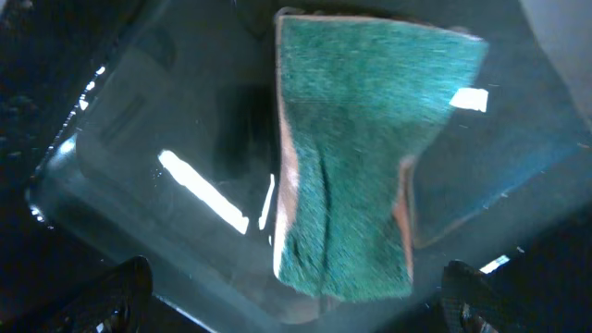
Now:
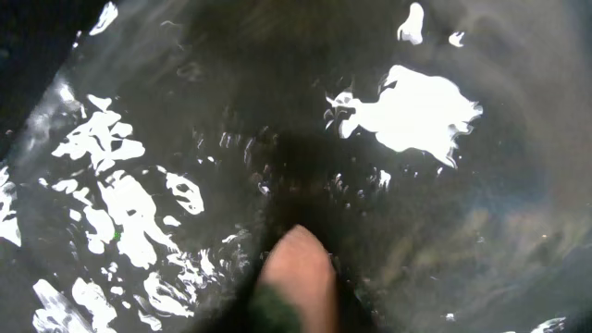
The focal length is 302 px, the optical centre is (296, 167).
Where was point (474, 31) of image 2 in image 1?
out of view
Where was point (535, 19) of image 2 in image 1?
out of view
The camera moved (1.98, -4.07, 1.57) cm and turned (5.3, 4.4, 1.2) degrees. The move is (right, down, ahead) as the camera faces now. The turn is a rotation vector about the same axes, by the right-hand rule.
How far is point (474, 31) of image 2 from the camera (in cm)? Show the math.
In image 1: out of view, so can't triangulate
Estimated depth ~ 7.7 cm
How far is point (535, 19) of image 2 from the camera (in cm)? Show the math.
In image 1: out of view, so can't triangulate
Estimated depth ~ 7.5 cm
